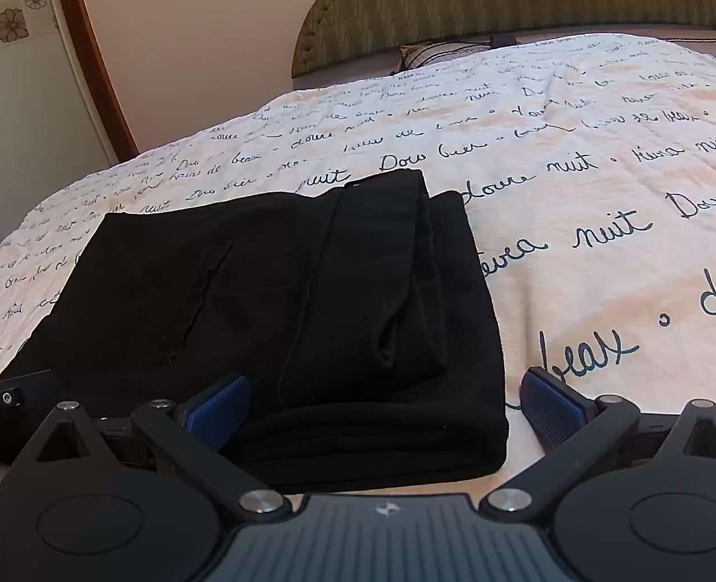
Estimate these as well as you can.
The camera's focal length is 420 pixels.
Query: How distant is pixel [318, 406] from pixel [497, 17] (millimetres)?
Result: 1542
Query: Depth-wise, which is further back, pixel [368, 98] or pixel [201, 194]?
Result: pixel [368, 98]
Query: Report the depth value at pixel [318, 406]. Measure in millimetres.
Result: 132
Query: What's the spatial distance between pixel [711, 73] and pixel [201, 194] (millimetres)?
Result: 699
